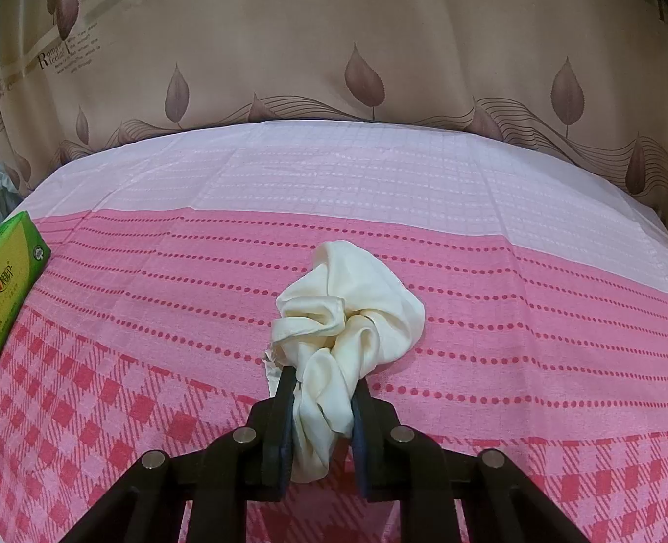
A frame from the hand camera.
<question>camera to the cream satin cloth near (352,306) distance pls
A) 25 centimetres B) 12 centimetres</question>
<answer>B</answer>
<question>Assess if point (244,441) is at a larger distance from the camera than the pink checked tabletop near (543,360).
A) No B) Yes</question>
<answer>A</answer>
<question>Can you tell if point (148,210) is closer to the camera than point (210,61)?
A) No B) Yes</question>
<answer>B</answer>
<question>Give the depth of point (162,449) relative to the camera.
A) 10 centimetres B) 5 centimetres</question>
<answer>A</answer>
<question>Tell me how far into the scene point (393,475) sits, measured from the camera.
A) 6 centimetres B) 10 centimetres C) 4 centimetres</question>
<answer>A</answer>
<question>Does point (433,79) fall at a range of less than 10 centimetres from the camera?
A) No B) Yes</question>
<answer>A</answer>
<question>Looking at this photo, what's the depth of point (394,293)?
A) 12 centimetres B) 23 centimetres C) 45 centimetres D) 6 centimetres</question>
<answer>A</answer>
<question>Next, the distance between the pink checked tabletop near (543,360) and the cream satin cloth near (352,306).
A) 19 centimetres B) 6 centimetres C) 33 centimetres D) 11 centimetres</question>
<answer>D</answer>
